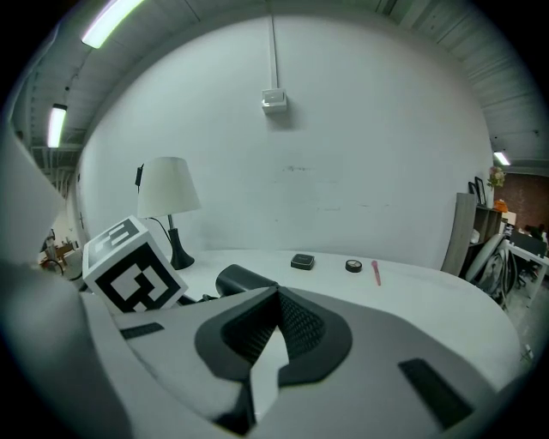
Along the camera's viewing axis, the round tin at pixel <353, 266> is 13.0 inches out.
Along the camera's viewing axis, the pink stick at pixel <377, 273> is 11.8 inches out.
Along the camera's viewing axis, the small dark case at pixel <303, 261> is 15.0 inches out.
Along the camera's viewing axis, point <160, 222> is 20.5 inches out.
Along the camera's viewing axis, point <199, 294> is 10.5 inches out.
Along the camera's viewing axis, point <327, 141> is 15.7 inches out.
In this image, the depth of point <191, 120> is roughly 17.1 inches.
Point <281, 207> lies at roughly 18.4 inches from the camera.
